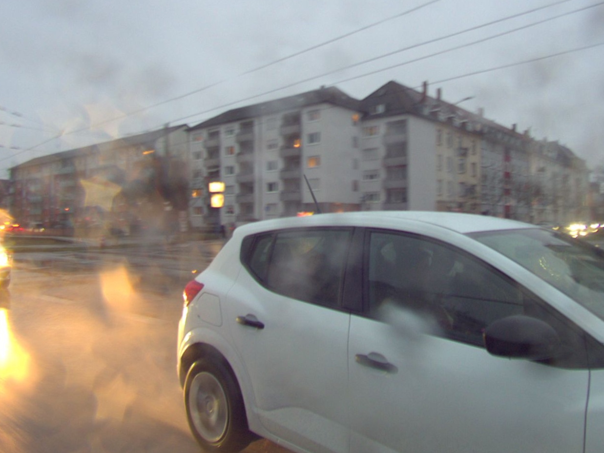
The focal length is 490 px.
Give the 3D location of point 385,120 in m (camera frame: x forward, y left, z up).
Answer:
(58.16, -10.18, 12.53)

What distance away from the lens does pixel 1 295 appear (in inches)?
412

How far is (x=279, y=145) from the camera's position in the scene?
6057 centimetres

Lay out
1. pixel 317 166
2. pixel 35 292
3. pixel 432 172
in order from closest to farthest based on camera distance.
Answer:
pixel 35 292 < pixel 317 166 < pixel 432 172

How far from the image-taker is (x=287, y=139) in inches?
2397

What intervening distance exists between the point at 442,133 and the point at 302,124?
1886cm

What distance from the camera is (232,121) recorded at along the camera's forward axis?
66.2 m

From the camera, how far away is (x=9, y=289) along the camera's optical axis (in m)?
11.5

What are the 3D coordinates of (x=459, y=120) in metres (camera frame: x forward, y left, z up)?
(67.41, -22.31, 14.61)

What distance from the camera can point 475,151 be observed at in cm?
7070

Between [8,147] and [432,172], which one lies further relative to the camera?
[432,172]

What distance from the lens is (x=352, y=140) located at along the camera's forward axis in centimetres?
5943

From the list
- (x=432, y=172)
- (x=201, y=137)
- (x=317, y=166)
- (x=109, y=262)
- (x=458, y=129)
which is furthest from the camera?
(x=201, y=137)

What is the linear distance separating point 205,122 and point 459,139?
37.4 m

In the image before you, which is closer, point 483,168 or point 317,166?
point 317,166

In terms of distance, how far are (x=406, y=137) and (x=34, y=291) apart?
49.9m

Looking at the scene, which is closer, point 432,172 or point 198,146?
point 432,172

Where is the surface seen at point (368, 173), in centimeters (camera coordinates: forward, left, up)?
(5990, -833, 640)

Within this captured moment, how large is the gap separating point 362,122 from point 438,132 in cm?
1049

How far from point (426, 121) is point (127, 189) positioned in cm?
4268

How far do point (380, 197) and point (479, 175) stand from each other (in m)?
21.8

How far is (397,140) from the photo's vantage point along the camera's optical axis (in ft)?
185

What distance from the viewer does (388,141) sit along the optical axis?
188ft
